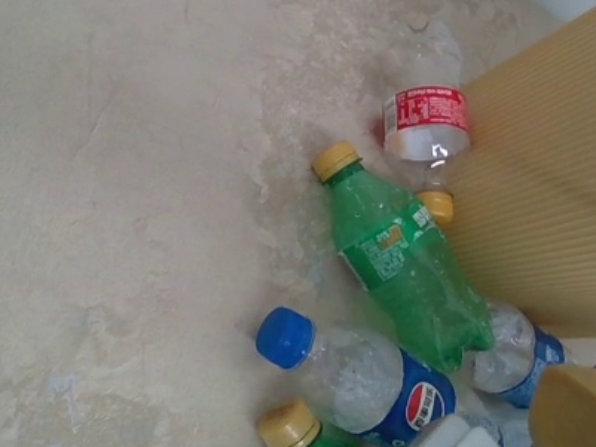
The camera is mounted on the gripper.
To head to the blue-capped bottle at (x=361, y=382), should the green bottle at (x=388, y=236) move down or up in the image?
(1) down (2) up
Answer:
(1) down
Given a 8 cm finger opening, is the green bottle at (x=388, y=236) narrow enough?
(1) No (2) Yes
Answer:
(2) Yes
